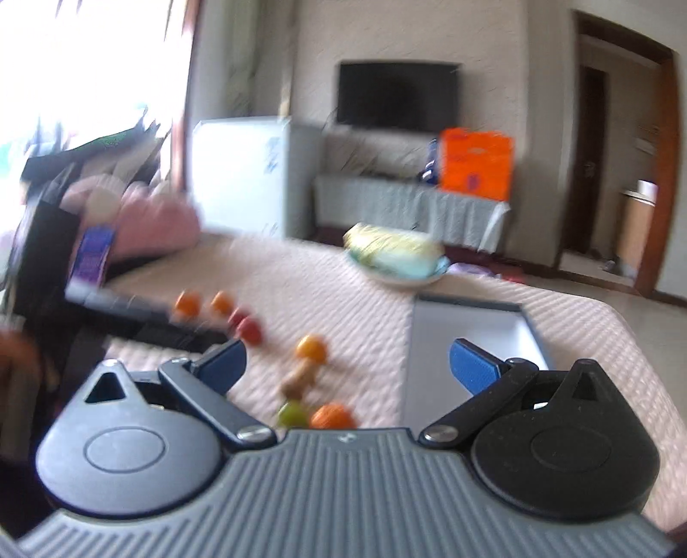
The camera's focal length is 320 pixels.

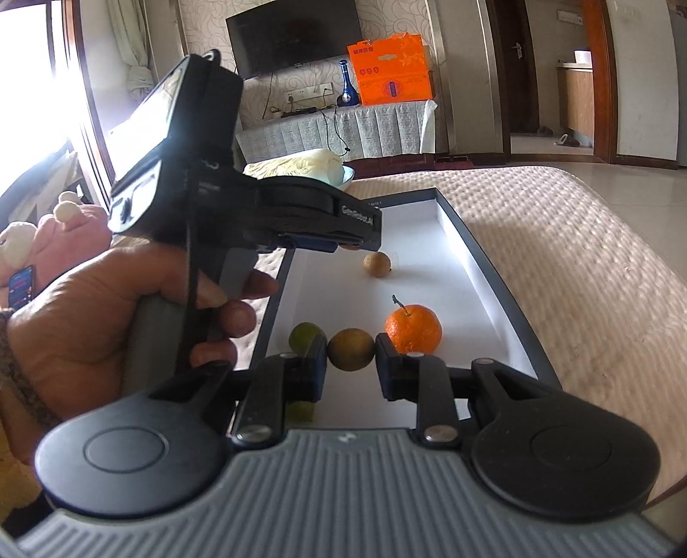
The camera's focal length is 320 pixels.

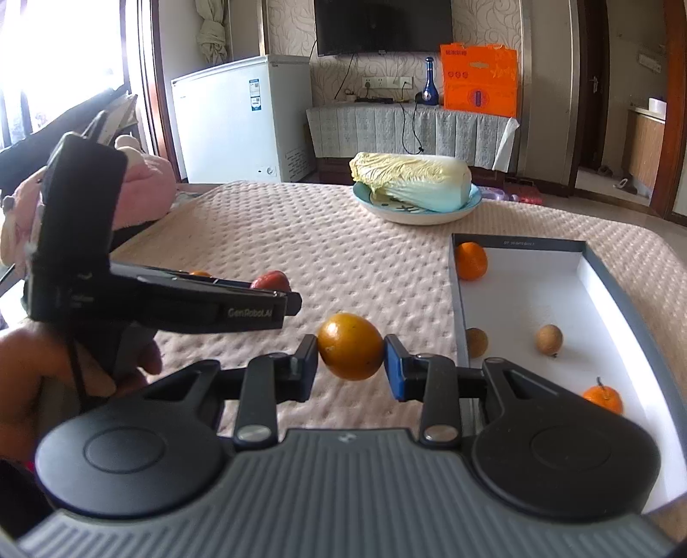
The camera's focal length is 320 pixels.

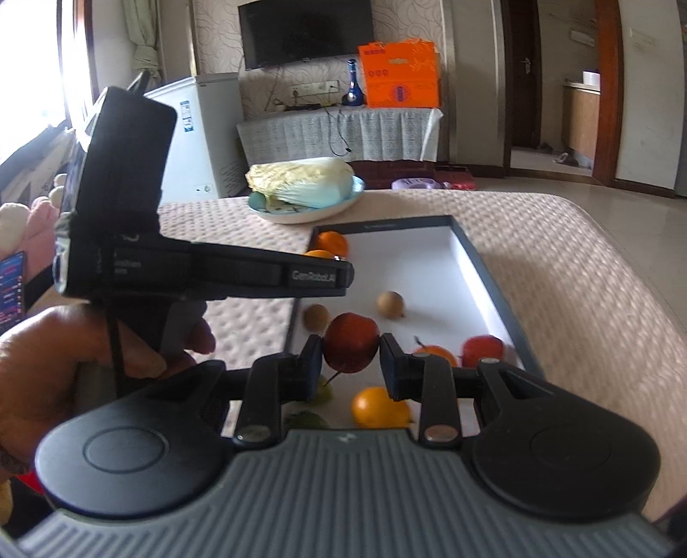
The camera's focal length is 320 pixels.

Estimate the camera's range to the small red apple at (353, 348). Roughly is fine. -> 12 centimetres
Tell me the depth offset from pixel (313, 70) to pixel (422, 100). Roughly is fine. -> -36 centimetres
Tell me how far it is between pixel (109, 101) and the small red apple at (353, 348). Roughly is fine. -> 13 centimetres
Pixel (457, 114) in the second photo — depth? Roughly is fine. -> 185 centimetres
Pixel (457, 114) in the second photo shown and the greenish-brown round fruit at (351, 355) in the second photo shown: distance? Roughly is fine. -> 212 centimetres
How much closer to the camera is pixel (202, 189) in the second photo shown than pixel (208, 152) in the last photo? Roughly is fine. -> 155 centimetres
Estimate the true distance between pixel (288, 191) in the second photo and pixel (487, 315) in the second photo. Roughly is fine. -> 18 centimetres
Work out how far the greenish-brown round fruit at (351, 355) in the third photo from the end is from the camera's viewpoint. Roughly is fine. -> 13 centimetres
